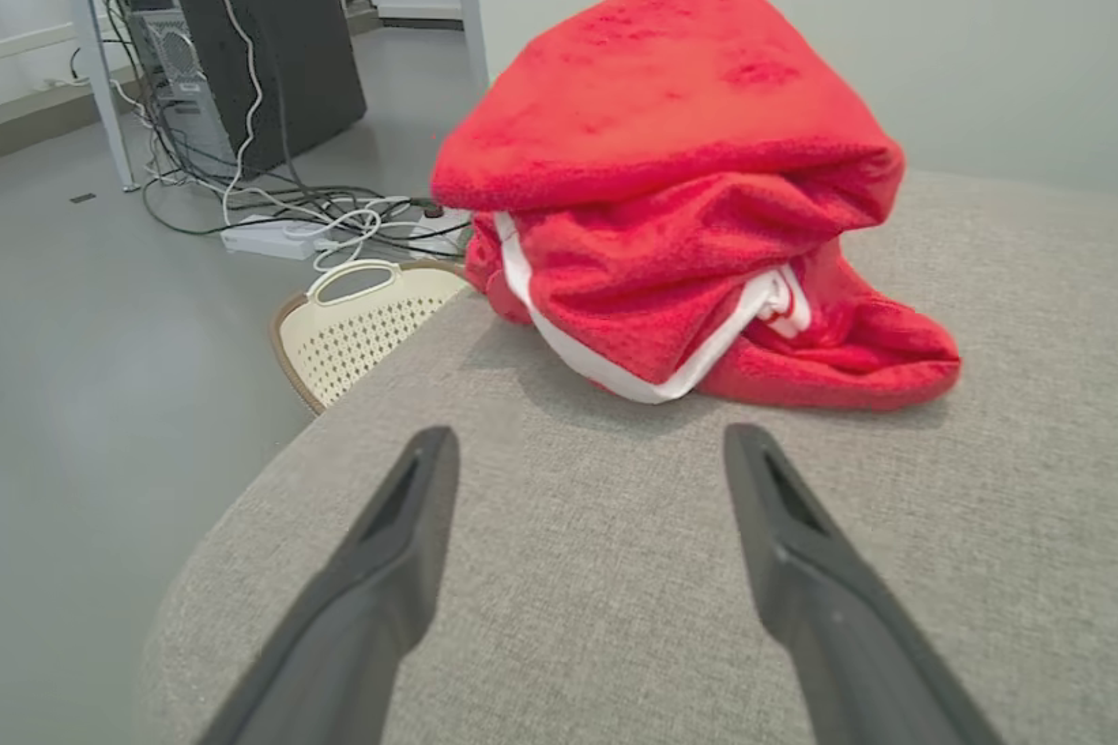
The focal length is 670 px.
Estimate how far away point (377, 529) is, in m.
0.083
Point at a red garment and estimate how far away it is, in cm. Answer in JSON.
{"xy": [667, 158], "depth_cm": 22.9}
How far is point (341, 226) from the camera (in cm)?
138.1
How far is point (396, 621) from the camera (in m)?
0.077
